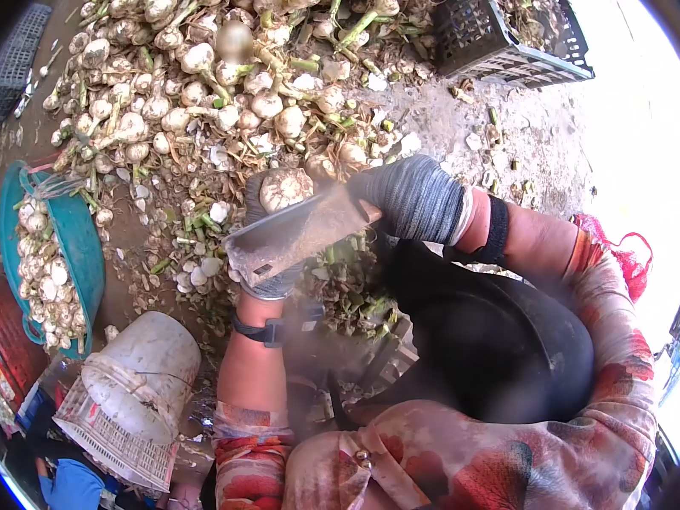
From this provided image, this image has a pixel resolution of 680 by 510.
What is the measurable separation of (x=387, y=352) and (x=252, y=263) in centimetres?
51.8

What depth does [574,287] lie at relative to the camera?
0.198 m

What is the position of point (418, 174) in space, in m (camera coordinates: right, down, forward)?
(0.077, -0.079, 0.241)

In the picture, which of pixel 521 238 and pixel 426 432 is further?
pixel 521 238

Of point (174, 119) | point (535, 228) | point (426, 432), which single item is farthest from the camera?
point (174, 119)

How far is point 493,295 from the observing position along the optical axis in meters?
0.200

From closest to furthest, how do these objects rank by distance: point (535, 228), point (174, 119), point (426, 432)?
point (426, 432)
point (535, 228)
point (174, 119)

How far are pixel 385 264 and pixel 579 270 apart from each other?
1.207 ft

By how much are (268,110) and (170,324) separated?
1.707 ft

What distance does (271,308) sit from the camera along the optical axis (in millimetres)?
272

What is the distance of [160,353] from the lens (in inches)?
16.96

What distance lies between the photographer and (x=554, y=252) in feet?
0.699

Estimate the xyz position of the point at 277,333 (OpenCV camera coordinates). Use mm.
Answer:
(-70, 90, 283)

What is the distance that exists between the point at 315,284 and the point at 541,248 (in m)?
0.379

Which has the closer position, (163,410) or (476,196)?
(476,196)

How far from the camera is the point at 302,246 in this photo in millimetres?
234

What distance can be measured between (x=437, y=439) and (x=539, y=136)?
0.707 m

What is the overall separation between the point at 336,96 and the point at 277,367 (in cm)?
41.6

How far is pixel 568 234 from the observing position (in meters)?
0.204

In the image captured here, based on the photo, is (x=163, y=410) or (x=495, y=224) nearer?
(x=495, y=224)

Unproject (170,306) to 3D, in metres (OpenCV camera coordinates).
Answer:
(-0.417, 0.126, 0.538)

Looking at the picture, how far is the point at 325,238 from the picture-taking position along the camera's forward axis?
24.4 cm

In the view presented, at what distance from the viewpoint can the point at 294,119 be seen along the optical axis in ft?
1.255
